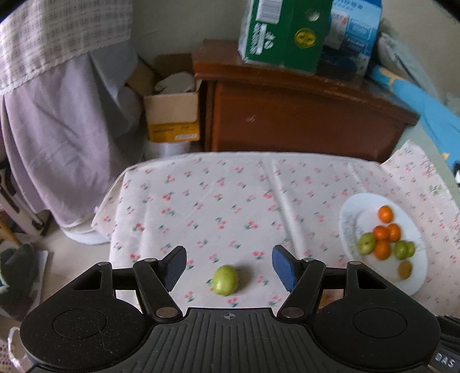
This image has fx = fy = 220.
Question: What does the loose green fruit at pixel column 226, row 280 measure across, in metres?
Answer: Approx. 0.029 m.

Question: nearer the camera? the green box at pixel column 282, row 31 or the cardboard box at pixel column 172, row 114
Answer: The green box.

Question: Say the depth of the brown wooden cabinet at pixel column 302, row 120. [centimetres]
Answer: Approx. 35.2 cm.

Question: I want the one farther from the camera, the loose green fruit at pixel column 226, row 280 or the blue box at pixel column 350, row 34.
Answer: The blue box.

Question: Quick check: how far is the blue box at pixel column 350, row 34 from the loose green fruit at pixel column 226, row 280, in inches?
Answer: Approx. 24.6 in.

